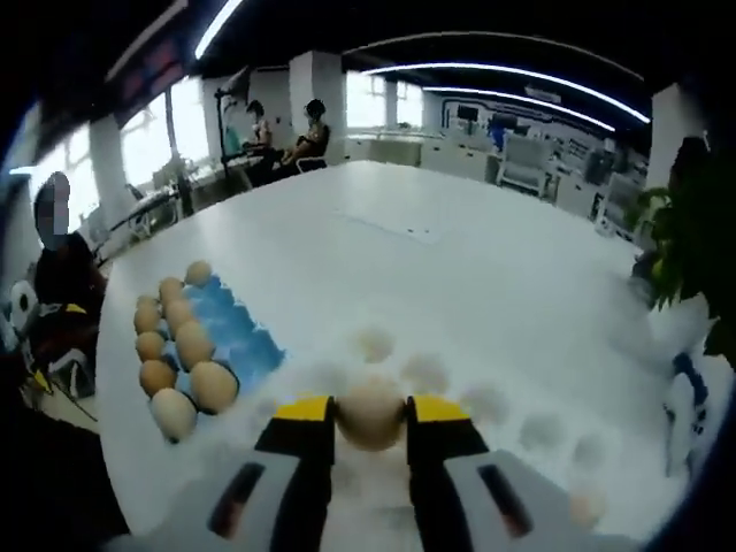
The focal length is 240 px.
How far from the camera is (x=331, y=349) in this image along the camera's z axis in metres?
0.19

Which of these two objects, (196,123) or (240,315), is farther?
(196,123)

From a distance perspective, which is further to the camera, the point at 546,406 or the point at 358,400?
the point at 546,406

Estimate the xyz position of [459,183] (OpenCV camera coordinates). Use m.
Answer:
(0.307, -0.353, 0.753)

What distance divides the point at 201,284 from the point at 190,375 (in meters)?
0.16

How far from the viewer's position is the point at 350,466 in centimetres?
11.6

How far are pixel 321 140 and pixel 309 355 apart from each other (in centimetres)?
236.9

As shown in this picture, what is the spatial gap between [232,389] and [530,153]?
2594 millimetres

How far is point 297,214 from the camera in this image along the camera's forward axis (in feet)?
1.77

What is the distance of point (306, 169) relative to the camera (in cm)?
203.1

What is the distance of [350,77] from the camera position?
4.06 metres

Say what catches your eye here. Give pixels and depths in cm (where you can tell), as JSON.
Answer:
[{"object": "white tray", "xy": [541, 461]}, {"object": "blue egg tray", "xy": [236, 336], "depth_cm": 20.7}]

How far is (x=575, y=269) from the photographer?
0.34 meters

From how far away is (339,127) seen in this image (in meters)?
4.07

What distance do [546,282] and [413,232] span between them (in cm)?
25.4

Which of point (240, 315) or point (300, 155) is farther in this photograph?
point (300, 155)

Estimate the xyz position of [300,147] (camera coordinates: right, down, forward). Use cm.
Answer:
(-66.9, -129.7, 195.8)

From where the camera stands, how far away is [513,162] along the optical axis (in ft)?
6.04
